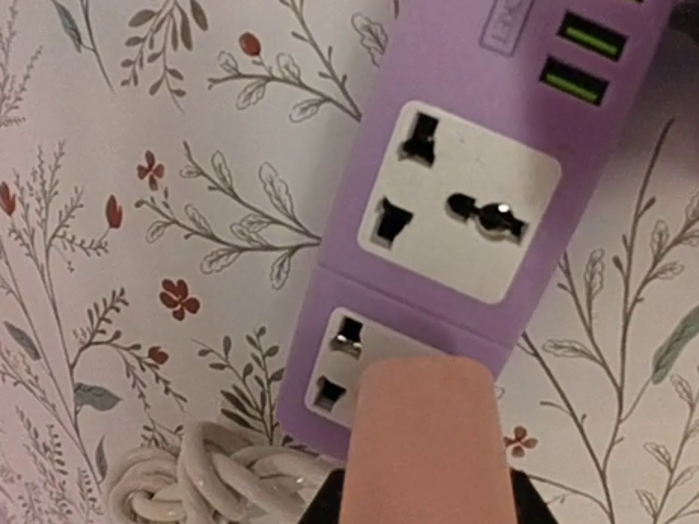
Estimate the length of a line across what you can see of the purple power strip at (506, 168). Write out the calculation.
True size ≈ 4.7 cm
Edge pixels: (366, 113), (587, 201)
Size in the image = √((587 - 366)² + (201 - 113)²) = 238 px
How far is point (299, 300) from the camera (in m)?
0.154
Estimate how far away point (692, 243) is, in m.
0.124
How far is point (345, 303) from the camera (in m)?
0.116
